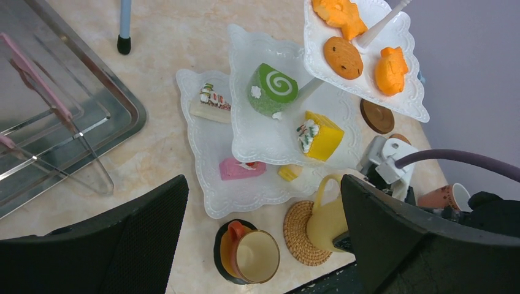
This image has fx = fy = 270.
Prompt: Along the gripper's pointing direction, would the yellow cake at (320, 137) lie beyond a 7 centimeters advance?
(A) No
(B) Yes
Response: (B)

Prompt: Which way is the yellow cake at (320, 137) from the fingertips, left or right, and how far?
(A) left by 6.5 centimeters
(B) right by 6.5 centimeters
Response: (B)

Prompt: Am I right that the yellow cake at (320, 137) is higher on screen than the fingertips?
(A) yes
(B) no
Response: (A)

